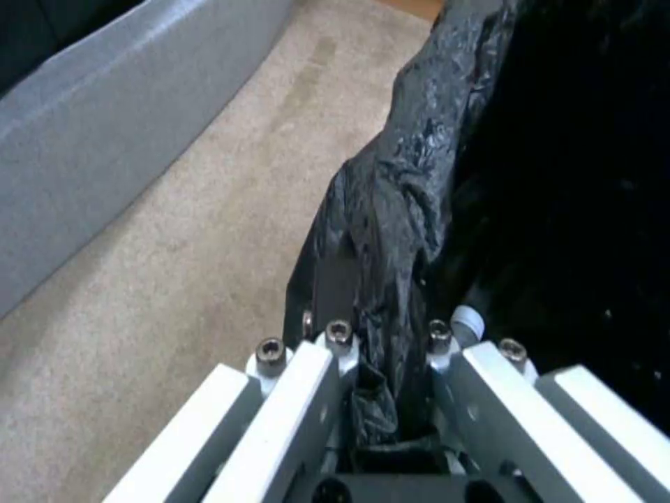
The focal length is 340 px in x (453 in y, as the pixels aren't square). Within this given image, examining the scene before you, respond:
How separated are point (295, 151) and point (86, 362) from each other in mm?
399

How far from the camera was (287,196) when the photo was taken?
583mm

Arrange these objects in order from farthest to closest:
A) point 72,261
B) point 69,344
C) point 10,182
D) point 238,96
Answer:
point 238,96, point 72,261, point 69,344, point 10,182

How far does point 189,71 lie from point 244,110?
0.453 ft

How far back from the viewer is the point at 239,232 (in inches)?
21.18

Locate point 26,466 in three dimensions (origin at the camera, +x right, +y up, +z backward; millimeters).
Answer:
(-339, -177, -371)

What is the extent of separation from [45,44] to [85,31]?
4.6 cm

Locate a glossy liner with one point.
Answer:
(412, 189)

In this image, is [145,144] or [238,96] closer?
[145,144]

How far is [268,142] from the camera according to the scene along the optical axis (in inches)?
24.88

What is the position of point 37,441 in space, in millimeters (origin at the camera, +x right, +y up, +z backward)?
(-337, -162, -381)

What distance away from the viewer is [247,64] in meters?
0.67

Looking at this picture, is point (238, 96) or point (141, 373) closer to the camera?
point (141, 373)

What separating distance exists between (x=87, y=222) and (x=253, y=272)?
0.24m

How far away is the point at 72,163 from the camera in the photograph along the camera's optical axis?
0.42 metres

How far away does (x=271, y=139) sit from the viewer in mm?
636

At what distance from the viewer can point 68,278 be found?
468mm

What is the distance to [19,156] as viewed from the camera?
0.37m
